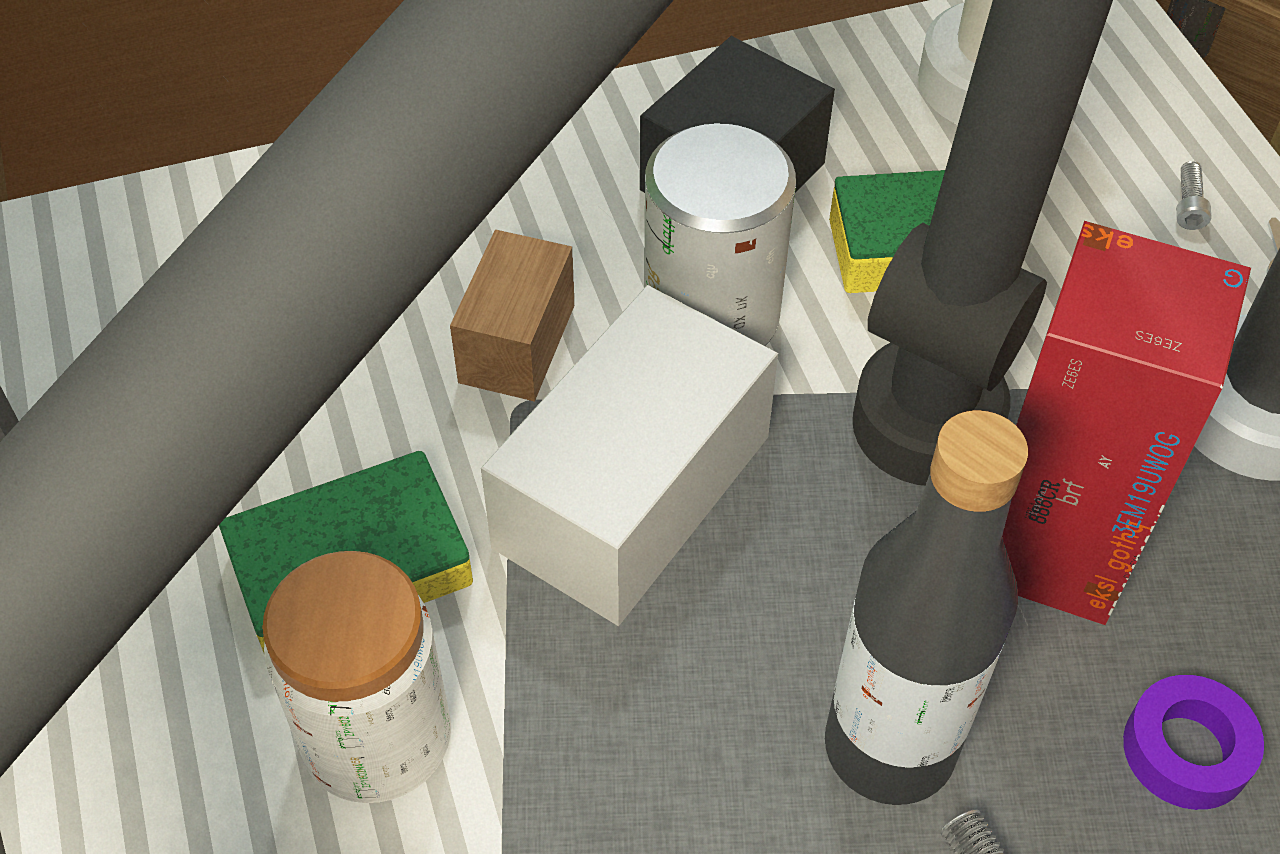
**Question:** If I'm looking through this camera, how far away is the jar at 357,675? Roughly is fine.
**Answer:** about 62 cm

**Question:** If I'm looking through this camera, how far away is point 1216,370? Roughly is fine.
**Answer:** about 61 cm

**Question:** If I'm looking through this camera, how far away is the can at 720,225? Roughly is fine.
**Answer:** about 76 cm

